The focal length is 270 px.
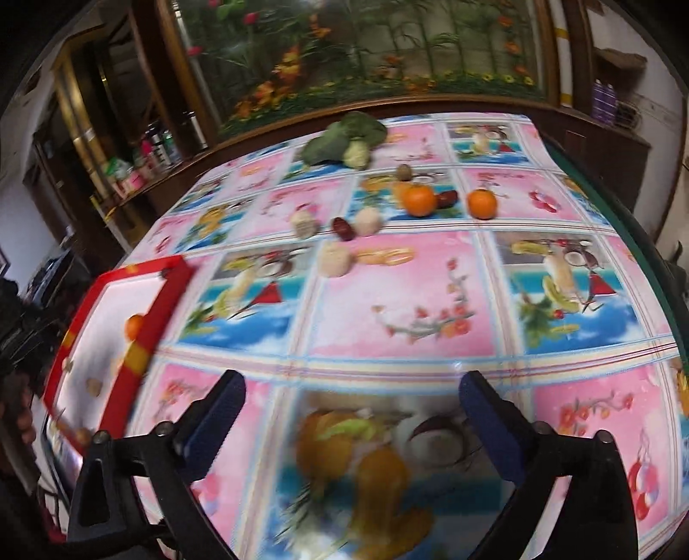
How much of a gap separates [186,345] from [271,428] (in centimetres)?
12.7

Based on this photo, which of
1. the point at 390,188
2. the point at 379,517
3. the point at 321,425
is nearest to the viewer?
the point at 379,517

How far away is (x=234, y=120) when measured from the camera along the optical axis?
44.14 inches

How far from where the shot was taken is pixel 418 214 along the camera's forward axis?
0.247 m

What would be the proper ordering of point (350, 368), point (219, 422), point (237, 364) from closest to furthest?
point (219, 422) → point (350, 368) → point (237, 364)

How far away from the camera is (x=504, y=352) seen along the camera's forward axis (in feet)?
0.476

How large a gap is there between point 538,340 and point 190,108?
72.58 inches

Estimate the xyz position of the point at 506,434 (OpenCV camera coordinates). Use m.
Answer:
(0.048, 0.042, 0.063)

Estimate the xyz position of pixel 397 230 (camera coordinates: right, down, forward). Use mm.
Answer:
(44, -62, 245)

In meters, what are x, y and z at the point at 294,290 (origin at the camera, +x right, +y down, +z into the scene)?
(-0.048, -0.005, 0.222)

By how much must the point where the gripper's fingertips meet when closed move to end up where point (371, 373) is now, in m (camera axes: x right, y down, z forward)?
(0.012, 0.012, 0.030)

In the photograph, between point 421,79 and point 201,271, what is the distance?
1.207 meters

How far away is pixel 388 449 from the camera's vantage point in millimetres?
126

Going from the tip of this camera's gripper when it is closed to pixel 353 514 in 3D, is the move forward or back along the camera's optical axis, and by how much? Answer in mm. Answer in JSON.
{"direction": "back", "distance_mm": 25}

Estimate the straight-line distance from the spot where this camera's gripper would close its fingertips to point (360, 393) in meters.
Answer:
0.032

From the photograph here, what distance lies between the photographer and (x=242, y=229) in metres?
0.325

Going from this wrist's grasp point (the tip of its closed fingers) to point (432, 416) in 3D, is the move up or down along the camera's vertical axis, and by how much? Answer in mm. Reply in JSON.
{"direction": "down", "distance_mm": 31}

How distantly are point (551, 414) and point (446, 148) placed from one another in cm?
39.7

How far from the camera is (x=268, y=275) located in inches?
9.61

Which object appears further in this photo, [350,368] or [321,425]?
[350,368]

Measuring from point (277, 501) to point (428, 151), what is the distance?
0.460 metres

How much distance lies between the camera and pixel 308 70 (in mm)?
890

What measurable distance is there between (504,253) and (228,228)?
0.342 metres

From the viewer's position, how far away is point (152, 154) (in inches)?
49.52

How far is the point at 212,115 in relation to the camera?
1.091 meters

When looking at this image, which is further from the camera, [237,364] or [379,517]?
[237,364]

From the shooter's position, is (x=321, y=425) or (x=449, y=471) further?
(x=321, y=425)
